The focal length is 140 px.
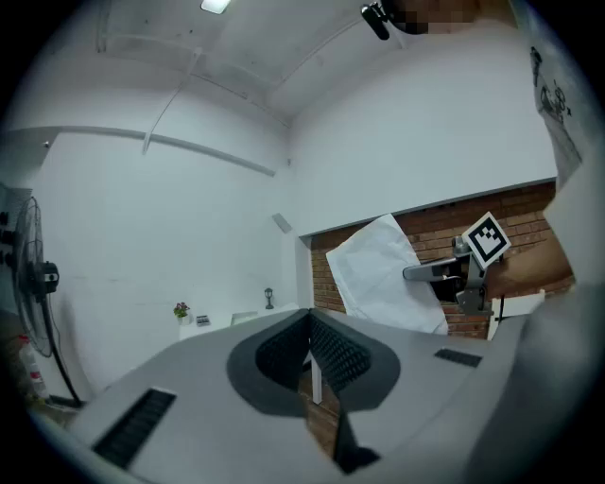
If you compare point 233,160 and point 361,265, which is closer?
point 361,265

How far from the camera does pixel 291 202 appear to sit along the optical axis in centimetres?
144.3

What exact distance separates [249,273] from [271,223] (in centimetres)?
54.9

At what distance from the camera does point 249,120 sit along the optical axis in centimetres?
130.7

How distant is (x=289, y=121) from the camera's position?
1703 mm

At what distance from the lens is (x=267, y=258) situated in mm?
1327

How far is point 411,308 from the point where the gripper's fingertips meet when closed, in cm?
24.7

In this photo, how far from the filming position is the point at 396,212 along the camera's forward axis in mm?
809

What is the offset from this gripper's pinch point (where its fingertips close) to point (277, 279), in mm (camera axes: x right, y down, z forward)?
(-280, 330, 1256)

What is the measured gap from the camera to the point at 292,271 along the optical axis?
4.473ft

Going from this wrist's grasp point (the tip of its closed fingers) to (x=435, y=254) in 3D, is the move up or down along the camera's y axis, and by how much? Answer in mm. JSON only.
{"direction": "down", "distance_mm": 38}

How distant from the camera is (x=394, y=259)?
10.69 inches

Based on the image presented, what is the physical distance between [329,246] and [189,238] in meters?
1.179

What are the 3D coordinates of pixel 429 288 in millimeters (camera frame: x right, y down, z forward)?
(236, 92, 212)

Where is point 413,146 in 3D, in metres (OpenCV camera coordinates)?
(0.712, -0.615, 0.701)

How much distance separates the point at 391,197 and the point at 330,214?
49.7cm

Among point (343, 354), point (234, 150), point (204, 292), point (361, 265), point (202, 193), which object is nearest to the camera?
point (343, 354)

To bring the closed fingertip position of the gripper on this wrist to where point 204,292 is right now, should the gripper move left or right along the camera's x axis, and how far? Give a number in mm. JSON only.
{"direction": "left", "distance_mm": 759}

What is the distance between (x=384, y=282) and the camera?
269 millimetres

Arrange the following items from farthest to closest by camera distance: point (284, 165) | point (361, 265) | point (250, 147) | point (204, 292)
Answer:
point (284, 165) > point (250, 147) > point (204, 292) > point (361, 265)

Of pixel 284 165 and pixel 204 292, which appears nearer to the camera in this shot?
pixel 204 292

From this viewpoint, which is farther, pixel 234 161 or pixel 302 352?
pixel 234 161

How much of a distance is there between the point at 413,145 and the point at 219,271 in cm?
167.1

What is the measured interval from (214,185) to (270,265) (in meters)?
0.892

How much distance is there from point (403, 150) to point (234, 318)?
5.327 feet

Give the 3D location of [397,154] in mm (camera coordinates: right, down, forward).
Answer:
(626, -584, 781)

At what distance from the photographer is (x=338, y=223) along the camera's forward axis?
1108 millimetres
